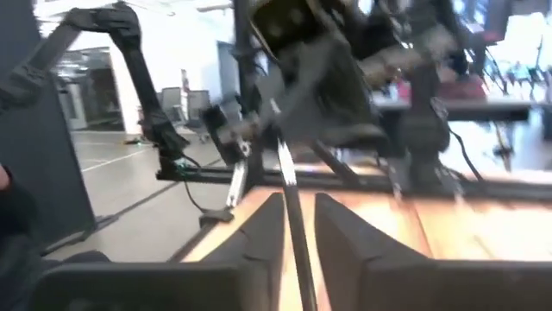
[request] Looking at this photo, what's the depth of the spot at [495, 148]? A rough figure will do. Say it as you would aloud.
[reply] One hundred five centimetres
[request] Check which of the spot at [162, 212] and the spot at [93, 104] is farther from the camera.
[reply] The spot at [93, 104]
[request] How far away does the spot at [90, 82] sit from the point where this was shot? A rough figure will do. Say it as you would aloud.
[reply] Four hundred sixty-seven centimetres
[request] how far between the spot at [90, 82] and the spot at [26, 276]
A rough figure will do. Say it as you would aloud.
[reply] Five hundred sixteen centimetres
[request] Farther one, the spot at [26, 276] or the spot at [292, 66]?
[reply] The spot at [26, 276]
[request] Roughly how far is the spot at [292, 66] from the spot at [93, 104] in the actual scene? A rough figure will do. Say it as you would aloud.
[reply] Five hundred fifty-four centimetres
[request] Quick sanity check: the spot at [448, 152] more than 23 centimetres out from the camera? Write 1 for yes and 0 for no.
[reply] 1
